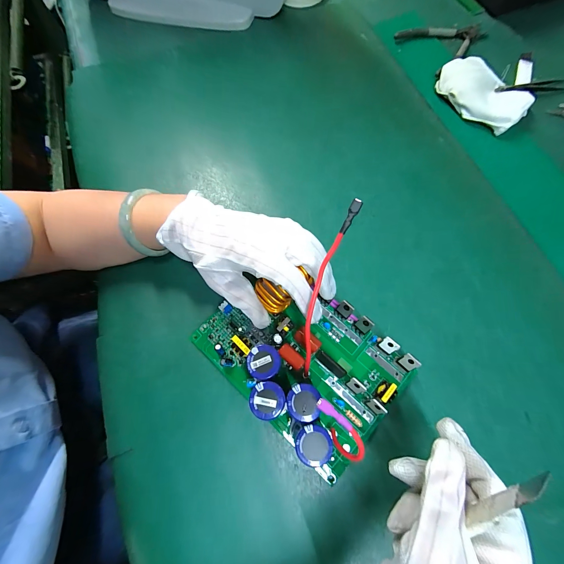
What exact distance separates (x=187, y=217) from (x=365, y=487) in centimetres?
30.2

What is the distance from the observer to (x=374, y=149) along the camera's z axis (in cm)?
37.3

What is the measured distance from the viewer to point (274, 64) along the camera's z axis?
0.449 meters

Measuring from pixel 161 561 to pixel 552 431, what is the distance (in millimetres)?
383

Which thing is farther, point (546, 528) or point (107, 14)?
point (107, 14)

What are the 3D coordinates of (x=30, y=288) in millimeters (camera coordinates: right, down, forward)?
(-527, 13, 573)

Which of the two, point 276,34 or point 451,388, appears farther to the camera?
point 276,34

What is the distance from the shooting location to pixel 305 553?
0.771ft

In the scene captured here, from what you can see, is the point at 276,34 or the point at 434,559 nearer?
the point at 434,559

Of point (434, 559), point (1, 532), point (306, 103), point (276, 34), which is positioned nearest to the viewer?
point (434, 559)

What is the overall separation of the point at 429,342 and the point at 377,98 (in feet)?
1.158

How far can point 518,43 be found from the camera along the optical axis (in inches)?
17.80

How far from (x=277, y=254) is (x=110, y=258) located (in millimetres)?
198

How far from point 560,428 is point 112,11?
0.857 metres

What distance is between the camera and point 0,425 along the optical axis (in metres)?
0.231

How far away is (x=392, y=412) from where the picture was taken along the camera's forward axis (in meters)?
0.273

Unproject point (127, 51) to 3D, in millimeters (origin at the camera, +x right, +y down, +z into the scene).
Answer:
(-258, -384, 455)

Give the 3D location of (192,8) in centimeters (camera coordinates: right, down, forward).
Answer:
(-15.2, -46.3, 46.3)

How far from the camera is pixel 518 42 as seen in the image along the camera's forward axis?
45.2cm

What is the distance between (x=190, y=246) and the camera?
24.8 centimetres

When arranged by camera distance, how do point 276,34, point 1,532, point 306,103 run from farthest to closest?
point 276,34 → point 306,103 → point 1,532

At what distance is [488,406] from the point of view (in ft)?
0.896

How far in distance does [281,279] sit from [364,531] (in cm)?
23.7
